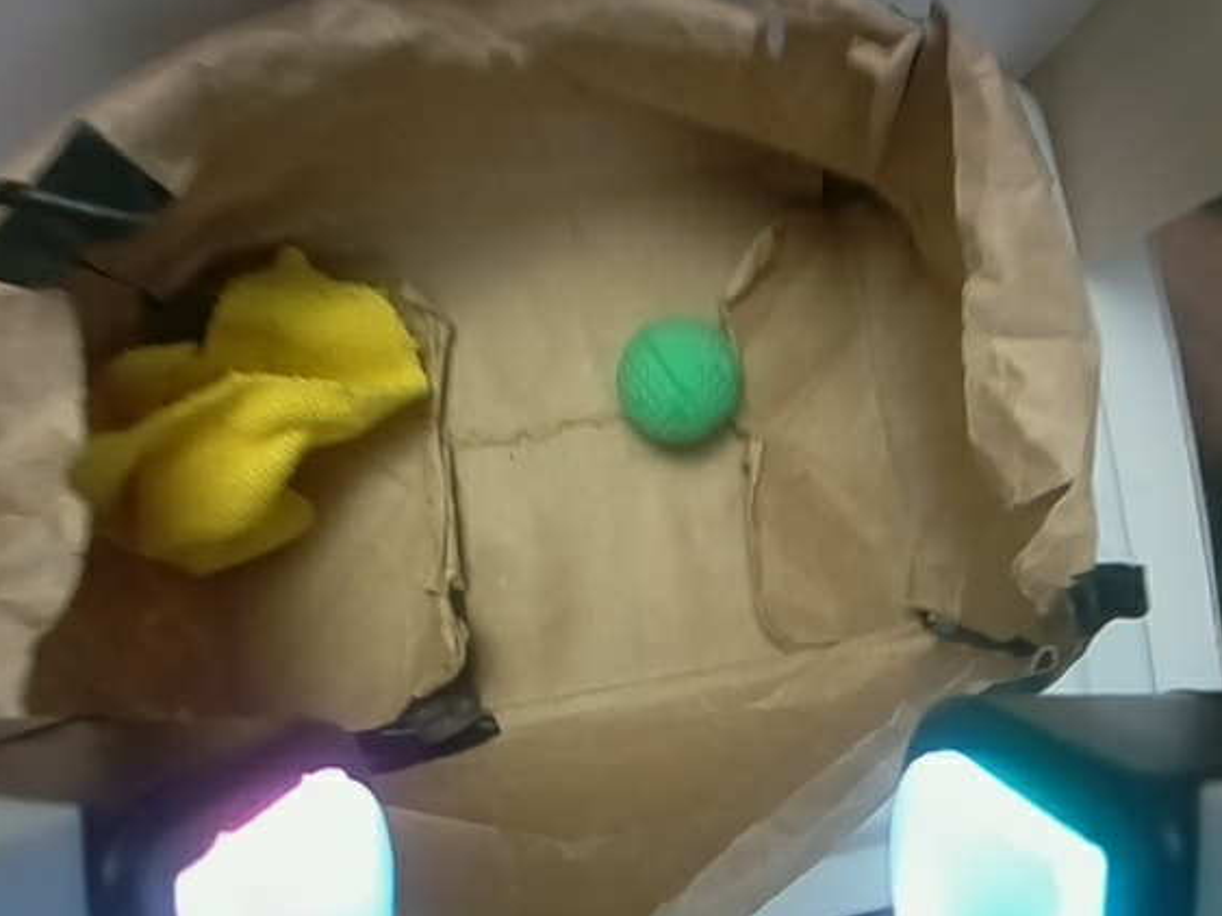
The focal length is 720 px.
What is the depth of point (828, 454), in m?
0.265
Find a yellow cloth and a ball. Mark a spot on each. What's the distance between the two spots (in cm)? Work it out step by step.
Yellow cloth: at (226, 428), depth ~ 20.3 cm
Ball: at (676, 383), depth ~ 24.3 cm
Gap across the image ~ 13.4 cm
Depth gap = 24.3 - 20.3 = 4.0 cm
Straight-line distance = sqrt(gap across the image**2 + depth gap**2) = sqrt(13.4**2 + 4.0**2) = 14.0 cm
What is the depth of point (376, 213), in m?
0.253
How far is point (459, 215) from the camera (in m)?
0.259
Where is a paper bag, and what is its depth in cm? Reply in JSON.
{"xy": [997, 287], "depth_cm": 15.8}
